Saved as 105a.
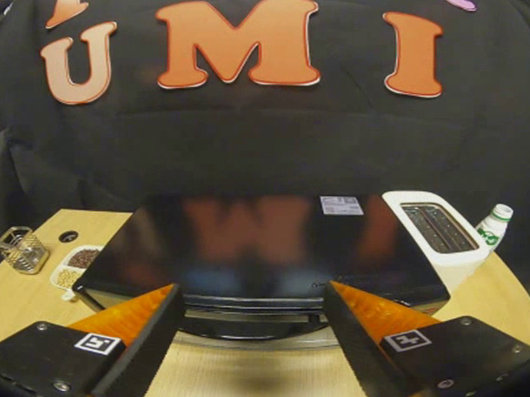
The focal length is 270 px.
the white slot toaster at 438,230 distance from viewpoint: 35 cm
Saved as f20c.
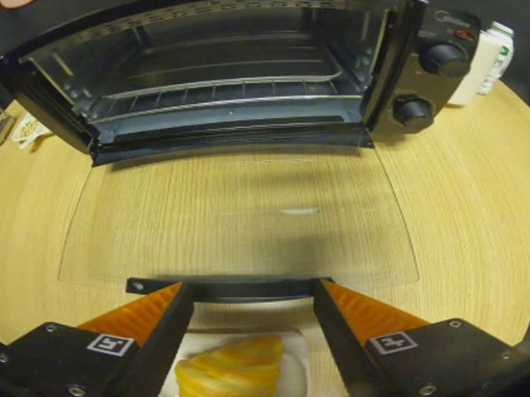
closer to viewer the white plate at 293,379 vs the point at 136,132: the white plate at 293,379
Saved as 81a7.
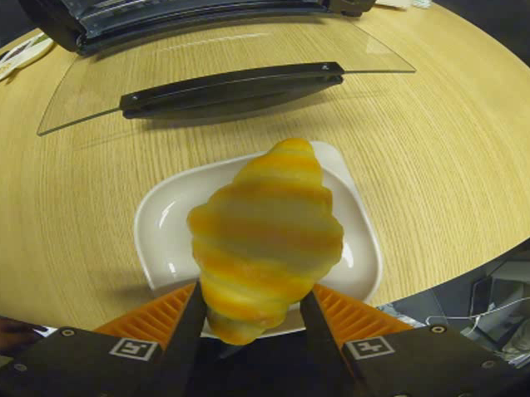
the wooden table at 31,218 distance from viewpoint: 17 cm
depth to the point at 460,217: 18 cm
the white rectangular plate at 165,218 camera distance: 17 cm
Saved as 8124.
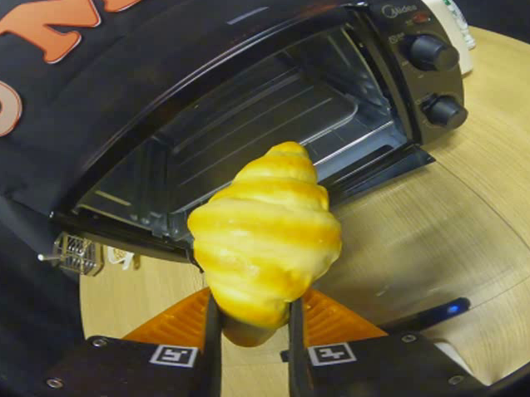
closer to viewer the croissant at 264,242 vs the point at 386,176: the croissant at 264,242
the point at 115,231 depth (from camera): 24 cm
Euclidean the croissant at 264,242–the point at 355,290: 16 cm
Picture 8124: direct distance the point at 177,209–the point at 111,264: 33 cm
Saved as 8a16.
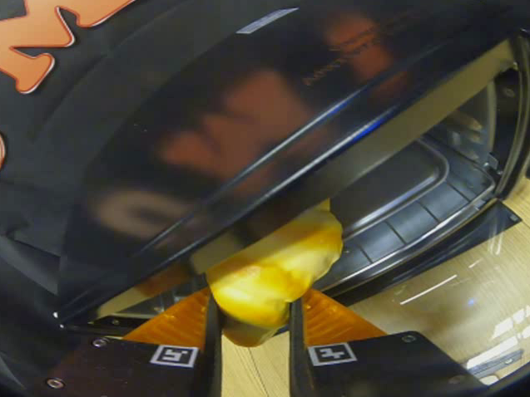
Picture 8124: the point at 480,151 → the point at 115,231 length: 37 cm
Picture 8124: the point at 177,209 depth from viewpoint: 32 cm
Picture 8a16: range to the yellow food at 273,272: 11 cm
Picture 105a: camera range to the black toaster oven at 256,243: 26 cm
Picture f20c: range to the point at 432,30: 11 cm
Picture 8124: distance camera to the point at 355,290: 22 cm
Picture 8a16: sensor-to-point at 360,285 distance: 21 cm
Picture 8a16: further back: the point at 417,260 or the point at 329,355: the point at 417,260
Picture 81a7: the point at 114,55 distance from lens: 22 cm
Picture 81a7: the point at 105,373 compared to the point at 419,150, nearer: the point at 105,373
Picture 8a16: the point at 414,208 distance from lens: 19 cm
